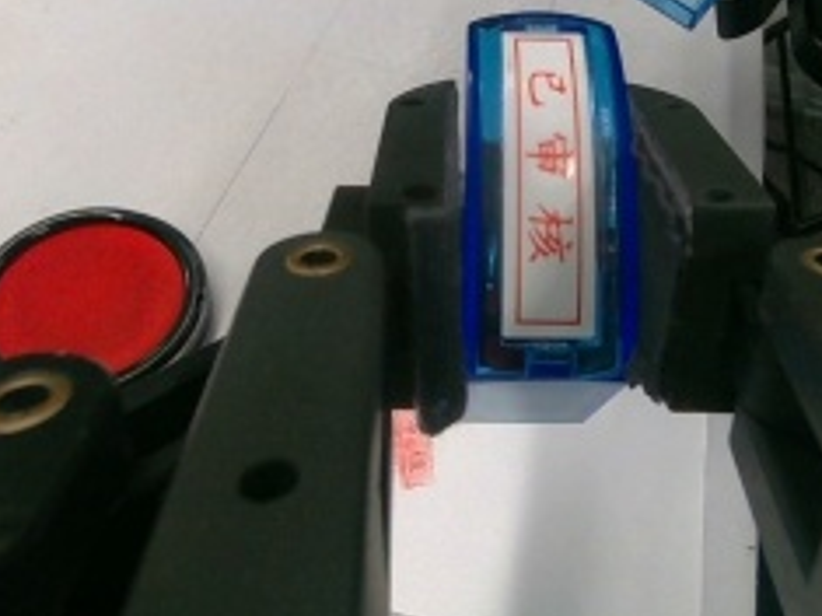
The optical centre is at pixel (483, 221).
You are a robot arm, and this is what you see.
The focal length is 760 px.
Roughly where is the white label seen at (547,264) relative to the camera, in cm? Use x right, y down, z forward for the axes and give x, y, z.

(0.8, 0.6, 9.8)

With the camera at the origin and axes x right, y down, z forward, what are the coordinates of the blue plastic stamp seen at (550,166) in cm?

(0.9, -0.7, 10.1)

